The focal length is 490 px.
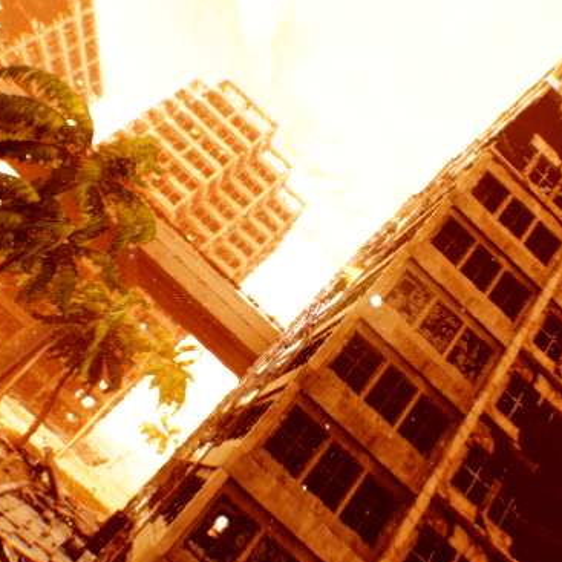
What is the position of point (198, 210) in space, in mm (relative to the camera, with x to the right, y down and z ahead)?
(-11857, -10315, 73394)

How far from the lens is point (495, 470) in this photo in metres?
23.8

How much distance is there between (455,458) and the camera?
1462 cm

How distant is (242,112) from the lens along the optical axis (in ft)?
233

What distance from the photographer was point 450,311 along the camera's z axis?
16.3 m

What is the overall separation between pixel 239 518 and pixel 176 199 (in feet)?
162

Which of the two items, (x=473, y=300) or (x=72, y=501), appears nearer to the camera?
(x=473, y=300)

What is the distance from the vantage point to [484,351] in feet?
58.1

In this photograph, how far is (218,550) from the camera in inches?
1005

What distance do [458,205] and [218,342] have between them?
114ft

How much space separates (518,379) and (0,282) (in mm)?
79353

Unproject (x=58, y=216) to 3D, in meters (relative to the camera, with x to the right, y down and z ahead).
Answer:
(-6.53, -1.90, 15.20)

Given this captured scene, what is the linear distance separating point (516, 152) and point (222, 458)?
21.3 metres

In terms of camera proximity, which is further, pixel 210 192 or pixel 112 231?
pixel 210 192

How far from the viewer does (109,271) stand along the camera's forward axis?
16378 millimetres

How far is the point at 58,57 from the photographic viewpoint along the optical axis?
2954 inches

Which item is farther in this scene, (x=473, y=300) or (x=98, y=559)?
(x=98, y=559)

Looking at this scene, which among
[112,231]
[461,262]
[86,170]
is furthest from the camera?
[112,231]

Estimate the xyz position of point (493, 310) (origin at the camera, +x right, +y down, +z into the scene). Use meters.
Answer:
(7.57, 1.03, 16.77)

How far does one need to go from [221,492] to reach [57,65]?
80.2 metres

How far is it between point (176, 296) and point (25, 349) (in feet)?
42.4

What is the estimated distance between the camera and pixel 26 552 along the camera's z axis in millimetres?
16203

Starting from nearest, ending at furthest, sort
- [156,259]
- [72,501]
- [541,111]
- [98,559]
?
[98,559], [541,111], [72,501], [156,259]
